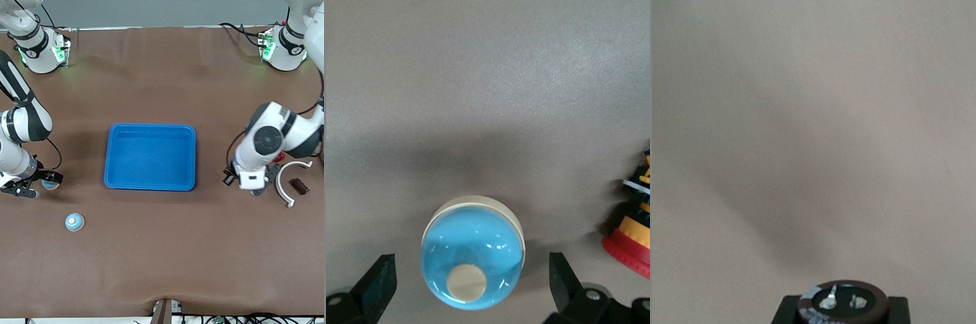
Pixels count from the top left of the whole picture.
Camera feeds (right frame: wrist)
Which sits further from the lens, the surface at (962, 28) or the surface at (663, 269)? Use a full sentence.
When the surface at (663, 269) and the surface at (962, 28) are compared by camera distance, the farther is the surface at (663, 269).
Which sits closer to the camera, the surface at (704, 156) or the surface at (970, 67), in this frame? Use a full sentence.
Of the surface at (704, 156) and the surface at (970, 67), nearest the camera position is the surface at (970, 67).
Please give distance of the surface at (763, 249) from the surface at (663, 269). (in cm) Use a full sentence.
From the surface at (763, 249) to the surface at (663, 269) it is 5.6 cm.
